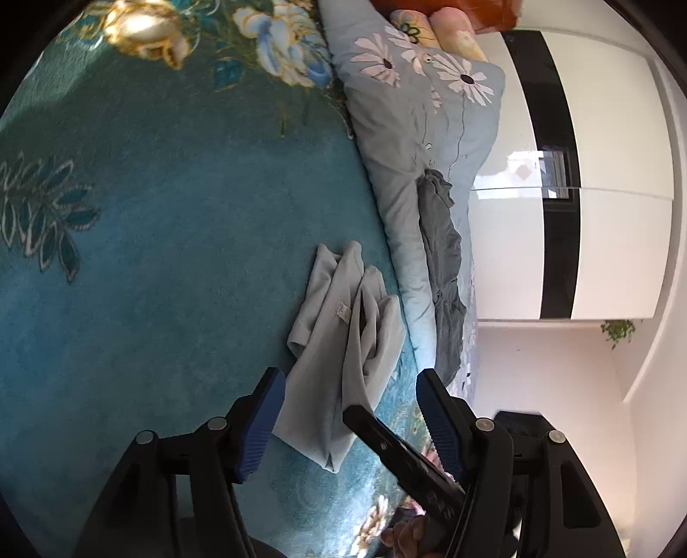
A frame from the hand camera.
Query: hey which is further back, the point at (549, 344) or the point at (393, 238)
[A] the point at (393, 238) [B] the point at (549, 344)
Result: [B] the point at (549, 344)
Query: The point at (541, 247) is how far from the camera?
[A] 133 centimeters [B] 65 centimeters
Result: [A] 133 centimeters
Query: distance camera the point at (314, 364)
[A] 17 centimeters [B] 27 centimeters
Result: [B] 27 centimeters
